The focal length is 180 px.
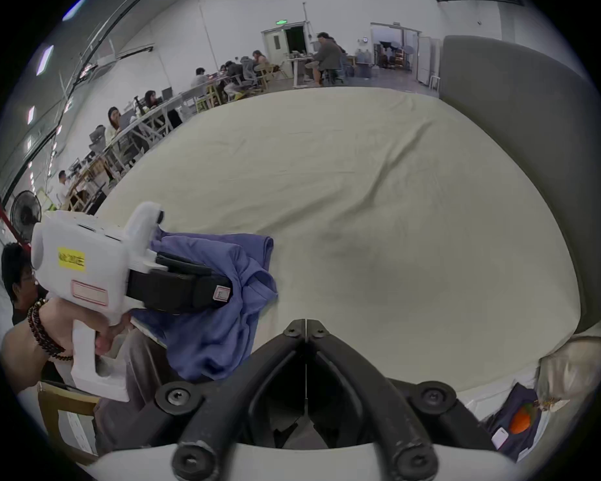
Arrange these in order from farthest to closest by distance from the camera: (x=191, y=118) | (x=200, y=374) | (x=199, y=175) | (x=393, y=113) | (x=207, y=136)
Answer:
(x=191, y=118), (x=207, y=136), (x=393, y=113), (x=199, y=175), (x=200, y=374)

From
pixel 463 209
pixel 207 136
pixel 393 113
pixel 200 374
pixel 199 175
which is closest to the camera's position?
pixel 200 374

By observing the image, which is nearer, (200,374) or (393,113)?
(200,374)

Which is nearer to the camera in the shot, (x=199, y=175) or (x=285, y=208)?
(x=285, y=208)

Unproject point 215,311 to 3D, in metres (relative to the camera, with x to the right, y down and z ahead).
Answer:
(-0.108, 0.090, 0.209)

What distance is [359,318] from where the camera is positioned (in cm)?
19.8

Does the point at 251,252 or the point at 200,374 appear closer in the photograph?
the point at 200,374

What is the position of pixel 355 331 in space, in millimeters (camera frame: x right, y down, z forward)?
(63, 105, 191)

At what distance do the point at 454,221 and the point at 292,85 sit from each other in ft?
17.844

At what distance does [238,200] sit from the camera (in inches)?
13.84

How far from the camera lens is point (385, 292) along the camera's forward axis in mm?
208

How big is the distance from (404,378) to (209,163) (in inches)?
25.33

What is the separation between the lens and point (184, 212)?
367mm

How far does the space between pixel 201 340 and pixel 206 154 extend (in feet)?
1.877

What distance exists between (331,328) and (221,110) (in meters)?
1.416

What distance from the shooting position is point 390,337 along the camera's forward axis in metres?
0.178

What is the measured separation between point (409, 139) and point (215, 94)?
519.5 cm

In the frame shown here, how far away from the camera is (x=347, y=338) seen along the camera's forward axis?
0.617 feet

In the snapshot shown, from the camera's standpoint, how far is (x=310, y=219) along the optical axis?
29.3 centimetres

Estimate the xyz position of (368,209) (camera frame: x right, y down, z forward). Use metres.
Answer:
(0.110, -0.050, 0.285)

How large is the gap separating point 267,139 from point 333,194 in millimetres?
334

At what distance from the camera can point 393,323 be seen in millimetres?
186

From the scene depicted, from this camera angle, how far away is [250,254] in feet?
0.860
